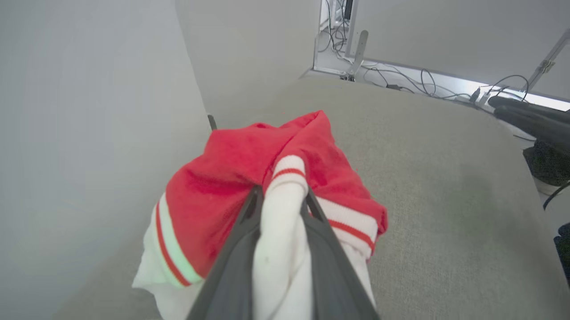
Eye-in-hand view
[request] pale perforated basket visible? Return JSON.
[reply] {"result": false}
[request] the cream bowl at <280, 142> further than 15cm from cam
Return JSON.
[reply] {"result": null}
